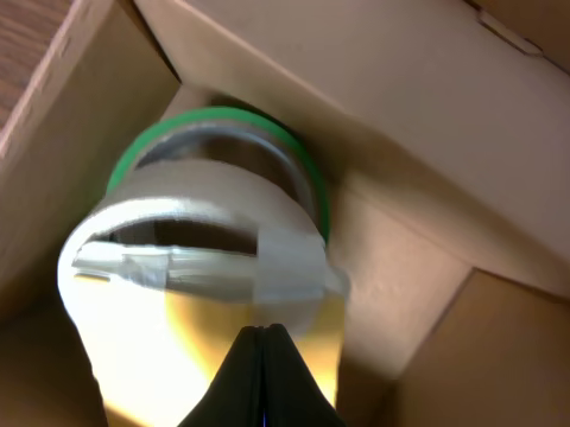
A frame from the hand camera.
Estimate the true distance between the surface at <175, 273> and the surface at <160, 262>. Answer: Approx. 0.005 m
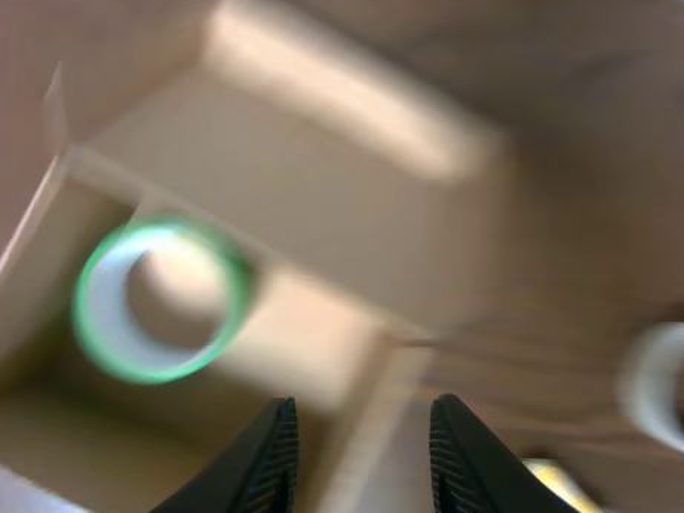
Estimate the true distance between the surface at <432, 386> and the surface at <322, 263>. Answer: Approx. 0.148 m
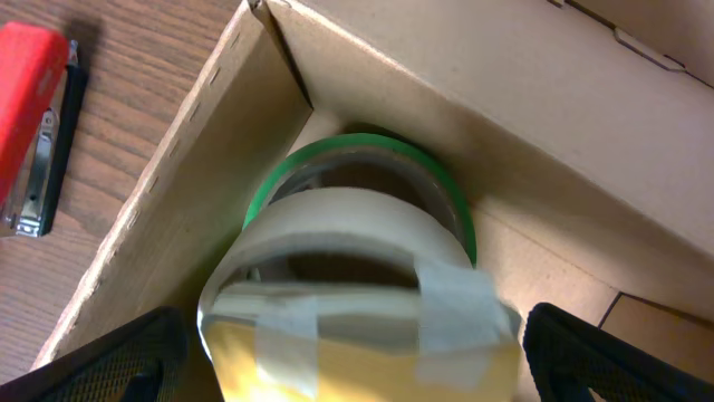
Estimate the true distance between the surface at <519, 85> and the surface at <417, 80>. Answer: Approx. 0.033 m
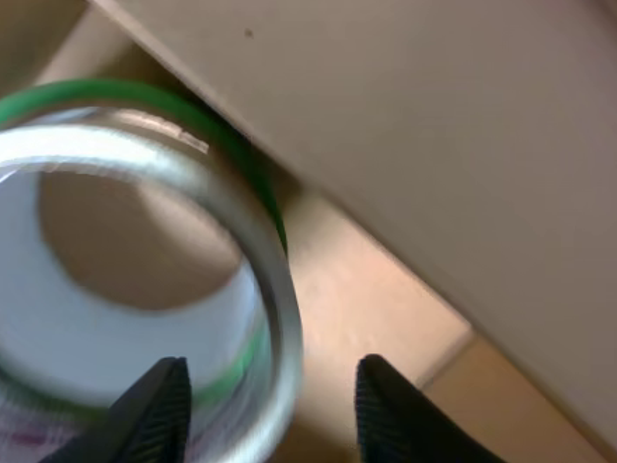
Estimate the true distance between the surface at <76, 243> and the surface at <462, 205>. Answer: Approx. 0.135 m
